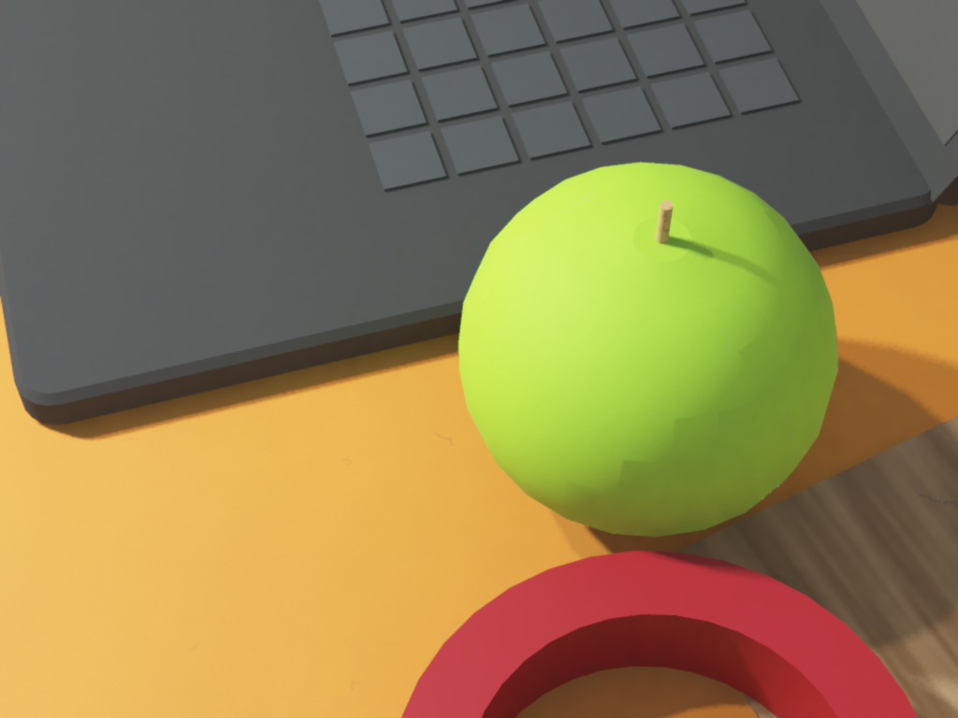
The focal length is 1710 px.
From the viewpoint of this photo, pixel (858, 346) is 0.414 m away.
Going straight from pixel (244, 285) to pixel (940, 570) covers 0.173 m.
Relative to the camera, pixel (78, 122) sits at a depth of 0.440 m.
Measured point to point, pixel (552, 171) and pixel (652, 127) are 0.030 m apart.
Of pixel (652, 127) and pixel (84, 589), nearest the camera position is pixel (84, 589).
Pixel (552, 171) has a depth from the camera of 0.431 m.
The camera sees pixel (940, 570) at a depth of 0.377 m.
